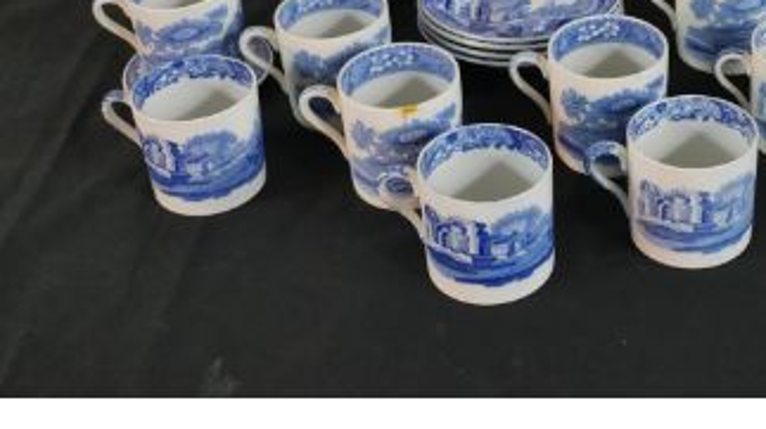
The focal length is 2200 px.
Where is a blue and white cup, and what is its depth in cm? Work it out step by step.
Pixel: (484, 212)
Endpoints: (473, 126), (496, 302)
Apparent size = sqrt((496 - 473)^2 + (302 - 126)^2) = 177 px
Actual size ≈ 9.0 cm
Depth = focal length * actual size / apparent size = 2200 * 9.0 / 177 = 111.9 cm
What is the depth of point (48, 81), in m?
1.298
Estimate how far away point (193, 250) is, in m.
1.159
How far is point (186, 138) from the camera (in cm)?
115.8
